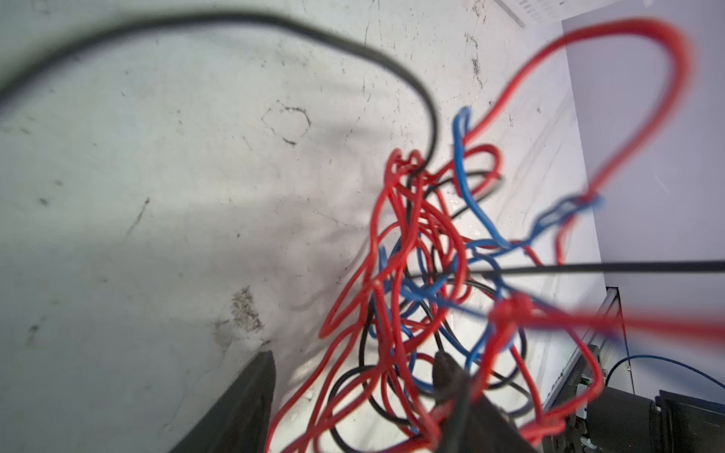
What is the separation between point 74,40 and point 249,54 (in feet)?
0.189

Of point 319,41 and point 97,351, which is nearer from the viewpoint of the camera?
point 97,351

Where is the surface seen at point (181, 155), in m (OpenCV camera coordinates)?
(-0.068, -0.025, 0.099)

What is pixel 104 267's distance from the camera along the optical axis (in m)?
0.084

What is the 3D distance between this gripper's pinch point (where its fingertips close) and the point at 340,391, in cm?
4.5

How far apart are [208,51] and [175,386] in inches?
4.89

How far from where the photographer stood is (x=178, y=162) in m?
0.098

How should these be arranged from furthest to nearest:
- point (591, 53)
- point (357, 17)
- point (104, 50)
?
1. point (591, 53)
2. point (357, 17)
3. point (104, 50)

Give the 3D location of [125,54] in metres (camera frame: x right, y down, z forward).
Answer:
(-0.083, -0.057, 0.092)

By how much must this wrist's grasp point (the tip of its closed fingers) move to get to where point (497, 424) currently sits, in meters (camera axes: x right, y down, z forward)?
(0.035, -0.005, -0.032)

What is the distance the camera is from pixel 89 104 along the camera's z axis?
0.085 m

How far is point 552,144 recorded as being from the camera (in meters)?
0.362

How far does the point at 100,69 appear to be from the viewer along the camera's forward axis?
0.287 feet

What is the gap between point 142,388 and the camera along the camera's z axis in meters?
0.086

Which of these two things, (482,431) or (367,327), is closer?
(482,431)

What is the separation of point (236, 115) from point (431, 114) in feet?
0.468

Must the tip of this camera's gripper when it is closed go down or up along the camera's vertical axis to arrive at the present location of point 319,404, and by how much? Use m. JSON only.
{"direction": "down", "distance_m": 0.029}

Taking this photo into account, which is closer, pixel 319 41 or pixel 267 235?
pixel 267 235

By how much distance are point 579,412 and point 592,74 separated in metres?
0.520

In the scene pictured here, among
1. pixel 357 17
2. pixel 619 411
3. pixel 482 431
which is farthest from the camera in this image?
pixel 619 411

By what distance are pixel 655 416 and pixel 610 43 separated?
532mm

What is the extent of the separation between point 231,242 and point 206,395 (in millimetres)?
55

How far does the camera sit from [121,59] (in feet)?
0.299

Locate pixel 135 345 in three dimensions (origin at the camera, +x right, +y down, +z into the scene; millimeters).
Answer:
(-75, 39, 86)

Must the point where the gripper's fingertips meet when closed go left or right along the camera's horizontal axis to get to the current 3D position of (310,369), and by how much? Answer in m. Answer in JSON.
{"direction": "left", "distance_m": 0.021}

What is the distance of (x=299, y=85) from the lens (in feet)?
0.433

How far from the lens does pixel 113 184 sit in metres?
0.087
